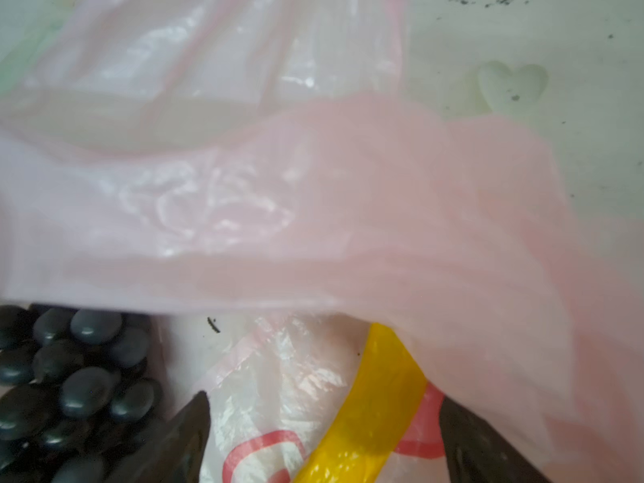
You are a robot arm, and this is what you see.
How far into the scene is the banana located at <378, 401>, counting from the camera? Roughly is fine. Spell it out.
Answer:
Four inches.
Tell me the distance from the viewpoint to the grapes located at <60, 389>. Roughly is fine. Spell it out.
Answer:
Five inches.
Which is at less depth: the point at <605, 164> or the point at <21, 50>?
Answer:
The point at <605, 164>.
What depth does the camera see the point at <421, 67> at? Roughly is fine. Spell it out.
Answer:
Six inches.
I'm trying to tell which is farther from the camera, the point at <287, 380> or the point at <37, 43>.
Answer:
The point at <37, 43>.
